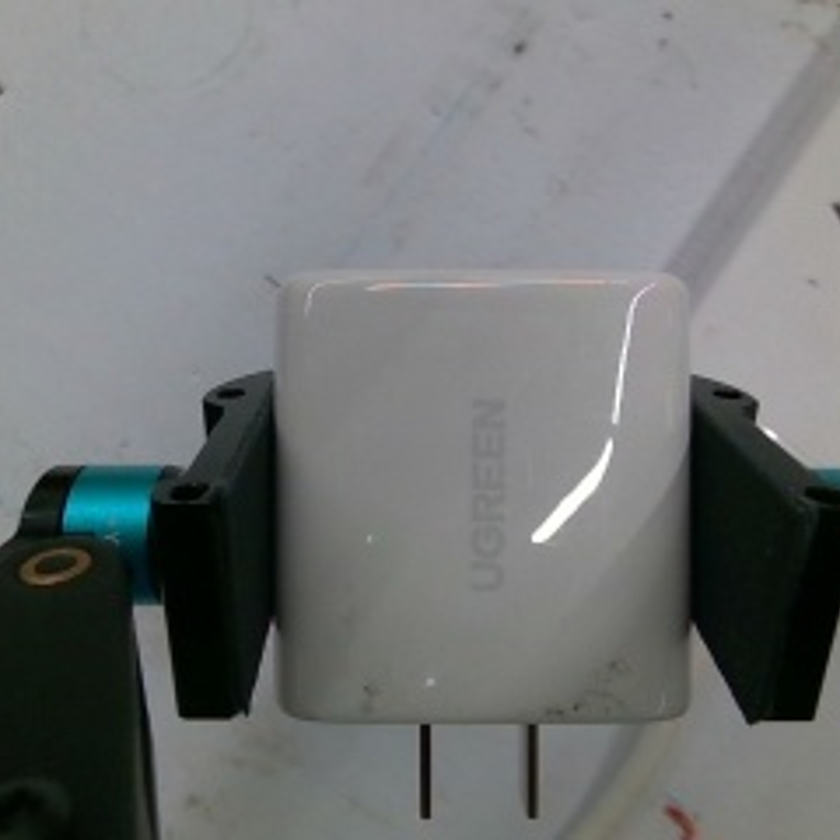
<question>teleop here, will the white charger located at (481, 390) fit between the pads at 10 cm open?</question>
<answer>Yes.</answer>
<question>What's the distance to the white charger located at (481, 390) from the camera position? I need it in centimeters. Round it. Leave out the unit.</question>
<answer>9</answer>
